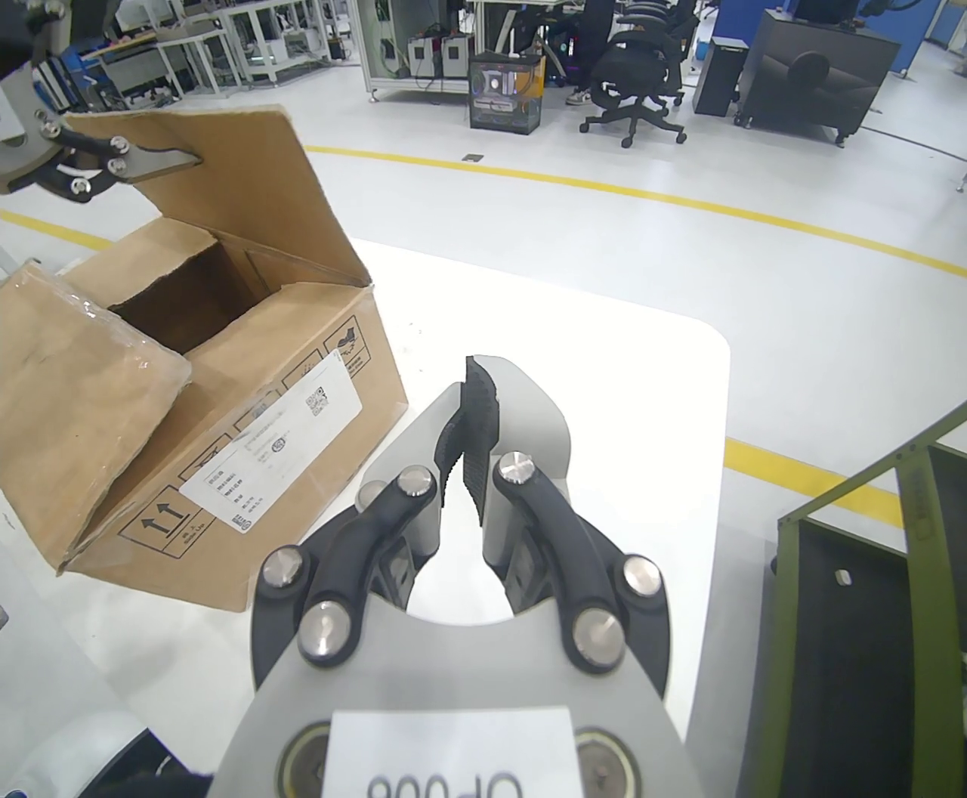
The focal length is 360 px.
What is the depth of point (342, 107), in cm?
309.1
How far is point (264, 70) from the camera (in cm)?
381.9
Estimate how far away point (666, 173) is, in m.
1.996
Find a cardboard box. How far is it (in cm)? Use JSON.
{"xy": [216, 347], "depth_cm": 25.1}
